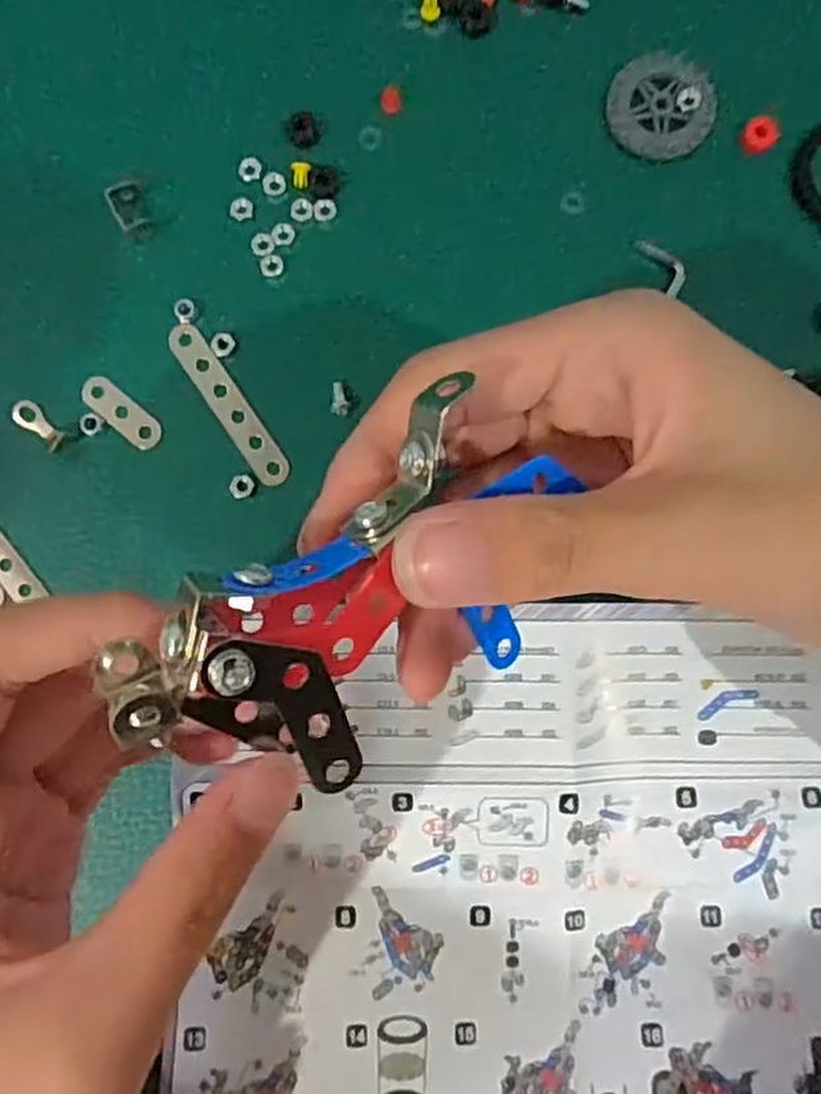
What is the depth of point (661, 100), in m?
0.241
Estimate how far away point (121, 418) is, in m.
0.237
